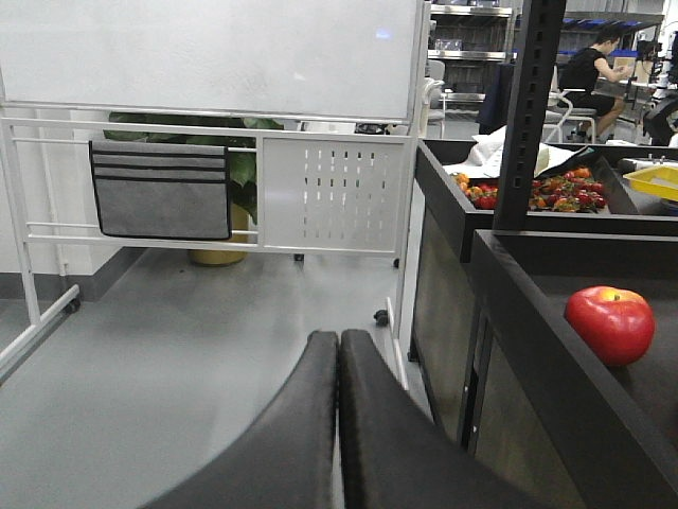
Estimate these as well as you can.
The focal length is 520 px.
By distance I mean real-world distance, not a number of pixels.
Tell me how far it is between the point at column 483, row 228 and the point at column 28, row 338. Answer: About 1.53 m.
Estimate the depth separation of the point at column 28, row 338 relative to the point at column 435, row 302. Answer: About 0.31 m.
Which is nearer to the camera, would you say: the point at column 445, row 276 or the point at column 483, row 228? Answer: The point at column 483, row 228.
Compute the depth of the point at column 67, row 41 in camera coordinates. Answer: About 1.44 m.
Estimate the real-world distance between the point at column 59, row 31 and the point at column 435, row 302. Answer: About 1.26 m.
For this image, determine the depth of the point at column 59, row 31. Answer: About 1.43 m.
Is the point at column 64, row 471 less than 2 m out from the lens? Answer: Yes.
